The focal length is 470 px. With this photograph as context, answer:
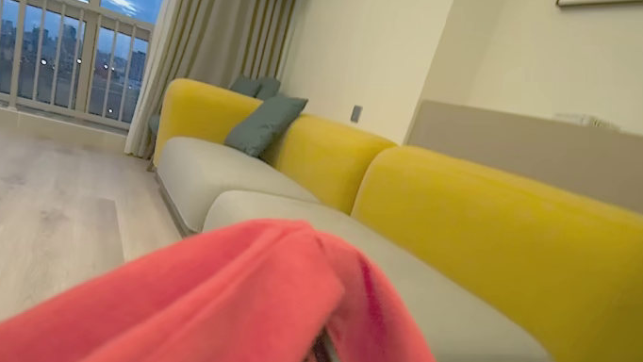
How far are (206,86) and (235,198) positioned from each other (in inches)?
62.37

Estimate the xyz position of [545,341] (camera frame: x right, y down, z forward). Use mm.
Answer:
(545, 395, 1154)

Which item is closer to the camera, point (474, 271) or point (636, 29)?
point (474, 271)

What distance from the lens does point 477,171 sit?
1.566 meters

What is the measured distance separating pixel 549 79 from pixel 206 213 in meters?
1.630

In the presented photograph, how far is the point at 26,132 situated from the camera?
11.106 ft

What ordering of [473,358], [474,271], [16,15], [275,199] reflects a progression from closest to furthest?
[473,358]
[474,271]
[275,199]
[16,15]

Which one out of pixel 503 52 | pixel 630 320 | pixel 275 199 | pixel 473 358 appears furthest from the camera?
pixel 503 52

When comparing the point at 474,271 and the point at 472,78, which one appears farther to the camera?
the point at 472,78

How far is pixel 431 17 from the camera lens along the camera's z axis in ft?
8.376

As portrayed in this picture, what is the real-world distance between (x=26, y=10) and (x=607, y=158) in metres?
3.916

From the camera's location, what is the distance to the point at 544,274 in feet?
3.977

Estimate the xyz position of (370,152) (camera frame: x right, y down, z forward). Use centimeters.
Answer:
(21.6, -11.8, 214.1)

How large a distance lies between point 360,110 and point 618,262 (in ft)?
6.479

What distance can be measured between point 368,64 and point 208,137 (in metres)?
1.094

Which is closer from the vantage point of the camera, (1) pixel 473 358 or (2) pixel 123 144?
(1) pixel 473 358

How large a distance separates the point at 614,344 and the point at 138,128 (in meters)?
3.536

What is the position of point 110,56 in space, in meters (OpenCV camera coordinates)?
(-1.753, -1.033, 3.912)

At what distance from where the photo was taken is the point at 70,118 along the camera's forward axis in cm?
382.3

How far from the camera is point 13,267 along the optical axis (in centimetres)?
138.9

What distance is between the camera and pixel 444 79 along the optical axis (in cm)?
252.2

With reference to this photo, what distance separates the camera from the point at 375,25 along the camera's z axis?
2.988 meters

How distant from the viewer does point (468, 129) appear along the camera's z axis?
80.31 inches
